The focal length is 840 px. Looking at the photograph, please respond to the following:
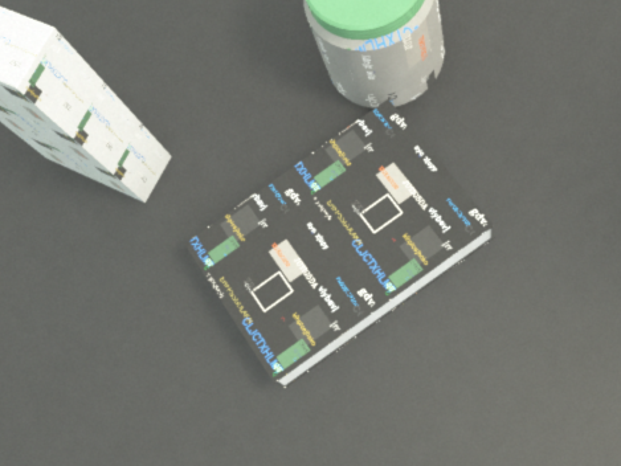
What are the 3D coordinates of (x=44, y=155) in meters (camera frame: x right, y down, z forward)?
(-0.208, -0.060, 0.659)

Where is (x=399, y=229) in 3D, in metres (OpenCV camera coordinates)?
(0.059, -0.002, 0.557)

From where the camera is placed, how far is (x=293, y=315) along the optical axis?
553 millimetres

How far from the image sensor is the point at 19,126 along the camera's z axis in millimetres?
587

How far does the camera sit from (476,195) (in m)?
0.580

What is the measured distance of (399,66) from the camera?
561 millimetres

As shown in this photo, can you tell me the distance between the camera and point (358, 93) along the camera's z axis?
59.7cm

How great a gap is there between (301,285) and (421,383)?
10.2 centimetres

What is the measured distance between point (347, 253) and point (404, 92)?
12.6cm

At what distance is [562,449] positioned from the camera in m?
0.514

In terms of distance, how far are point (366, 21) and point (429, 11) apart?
0.046 meters

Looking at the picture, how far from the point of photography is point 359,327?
558 mm

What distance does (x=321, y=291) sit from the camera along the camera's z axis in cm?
55.5

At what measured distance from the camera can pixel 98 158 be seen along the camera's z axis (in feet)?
1.841

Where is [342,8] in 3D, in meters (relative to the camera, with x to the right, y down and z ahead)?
(0.020, -0.141, 0.527)
